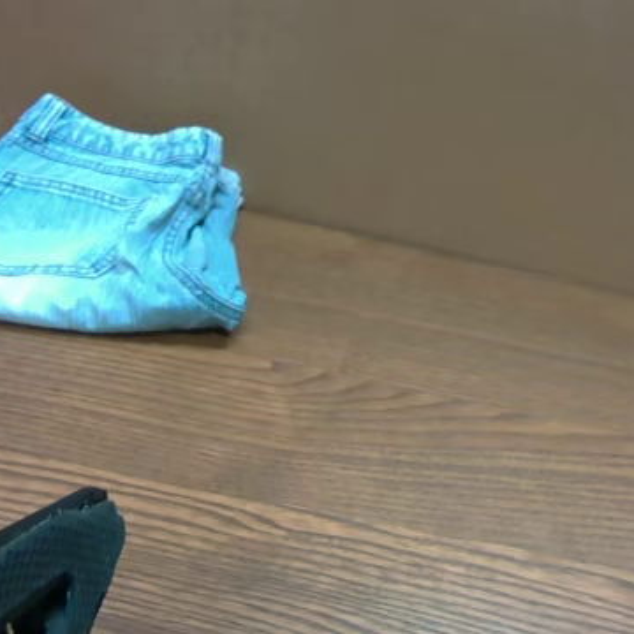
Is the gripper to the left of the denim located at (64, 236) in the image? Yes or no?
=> no
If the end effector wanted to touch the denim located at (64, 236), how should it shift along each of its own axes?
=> 250 mm to the left / 63 mm down / 348 mm forward
